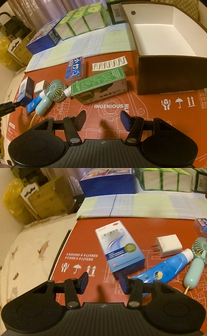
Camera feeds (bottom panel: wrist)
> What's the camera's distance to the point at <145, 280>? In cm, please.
18.2 cm.
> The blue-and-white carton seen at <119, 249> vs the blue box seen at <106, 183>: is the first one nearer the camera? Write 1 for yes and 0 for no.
1
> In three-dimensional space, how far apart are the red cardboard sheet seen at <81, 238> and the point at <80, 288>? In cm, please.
21.6 cm.
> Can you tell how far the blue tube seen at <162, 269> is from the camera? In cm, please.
17.9 cm.
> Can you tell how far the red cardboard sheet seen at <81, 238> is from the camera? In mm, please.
298 mm.
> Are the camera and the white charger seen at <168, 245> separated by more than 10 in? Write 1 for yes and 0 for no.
0
